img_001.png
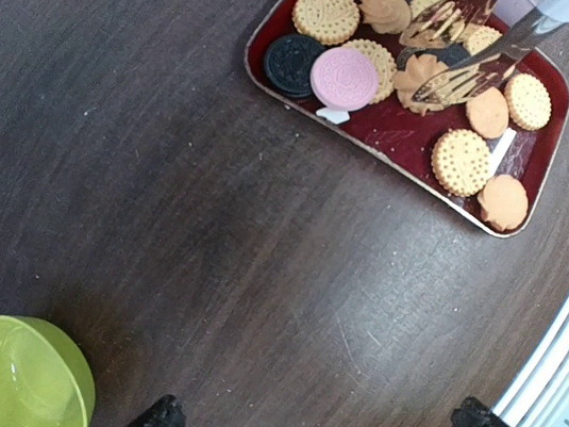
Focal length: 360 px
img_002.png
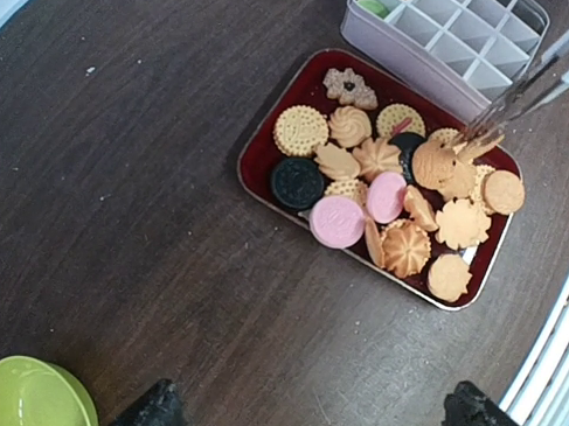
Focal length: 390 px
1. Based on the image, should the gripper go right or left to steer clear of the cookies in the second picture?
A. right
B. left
B
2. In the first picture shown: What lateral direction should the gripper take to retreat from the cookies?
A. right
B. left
B
